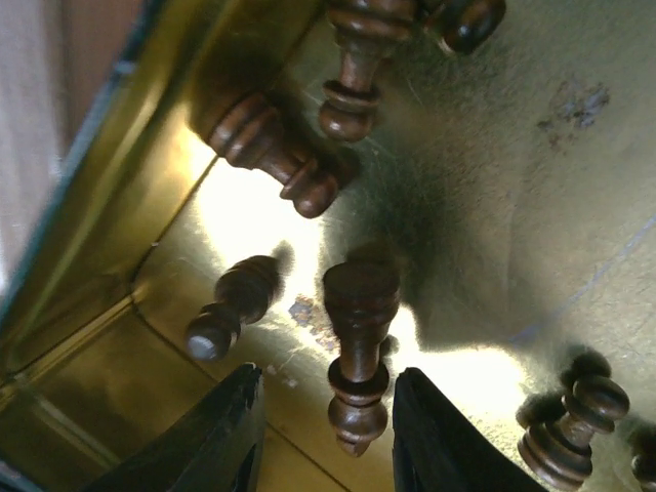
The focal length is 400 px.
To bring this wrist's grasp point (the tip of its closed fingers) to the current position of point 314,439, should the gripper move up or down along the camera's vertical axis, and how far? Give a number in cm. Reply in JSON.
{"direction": "down", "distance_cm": 3.1}

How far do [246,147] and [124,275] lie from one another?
5.7 cm

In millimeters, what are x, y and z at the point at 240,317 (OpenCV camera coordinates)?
(-21, 18, 96)

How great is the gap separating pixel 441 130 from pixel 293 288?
5.4 centimetres

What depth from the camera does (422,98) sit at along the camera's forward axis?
0.267 feet

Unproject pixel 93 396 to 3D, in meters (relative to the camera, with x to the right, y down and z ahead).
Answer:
(-0.060, 0.039, 0.101)

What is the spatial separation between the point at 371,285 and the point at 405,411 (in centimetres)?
2.8

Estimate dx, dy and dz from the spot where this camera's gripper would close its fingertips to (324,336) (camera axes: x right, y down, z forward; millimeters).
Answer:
(-2, -7, 17)

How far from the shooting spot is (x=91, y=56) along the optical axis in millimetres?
81

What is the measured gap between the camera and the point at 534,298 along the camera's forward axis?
0.307 feet

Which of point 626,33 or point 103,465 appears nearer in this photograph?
point 626,33

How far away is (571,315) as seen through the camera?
0.09m

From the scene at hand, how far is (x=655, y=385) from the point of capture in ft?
0.31

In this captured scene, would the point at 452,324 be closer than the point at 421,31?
No

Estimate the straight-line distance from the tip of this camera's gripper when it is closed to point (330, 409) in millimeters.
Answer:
18

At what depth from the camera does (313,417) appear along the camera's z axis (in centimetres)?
12.6

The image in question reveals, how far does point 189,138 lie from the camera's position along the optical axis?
81mm

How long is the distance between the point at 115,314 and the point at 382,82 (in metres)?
0.10

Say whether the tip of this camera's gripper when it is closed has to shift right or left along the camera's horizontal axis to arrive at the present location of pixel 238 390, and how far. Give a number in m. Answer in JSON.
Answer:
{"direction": "left", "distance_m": 0.018}

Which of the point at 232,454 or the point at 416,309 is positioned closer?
the point at 232,454

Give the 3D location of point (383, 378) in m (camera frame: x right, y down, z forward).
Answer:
(0.014, 0.034, 0.102)

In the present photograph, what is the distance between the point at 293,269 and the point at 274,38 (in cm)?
5.4

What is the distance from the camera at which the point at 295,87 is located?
0.284 feet

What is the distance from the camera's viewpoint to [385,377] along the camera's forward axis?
102 mm

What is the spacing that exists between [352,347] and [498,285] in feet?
0.12
